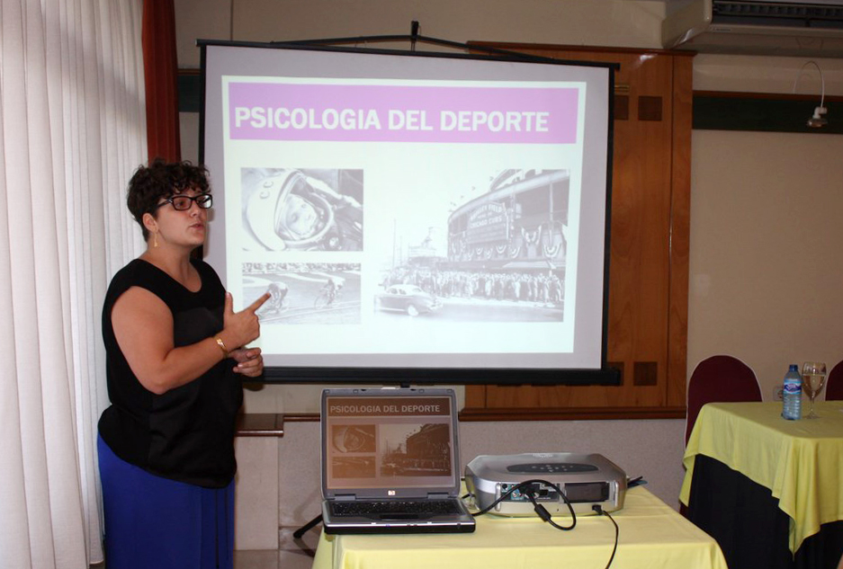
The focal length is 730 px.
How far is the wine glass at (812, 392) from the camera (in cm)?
277.7
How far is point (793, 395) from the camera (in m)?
2.879
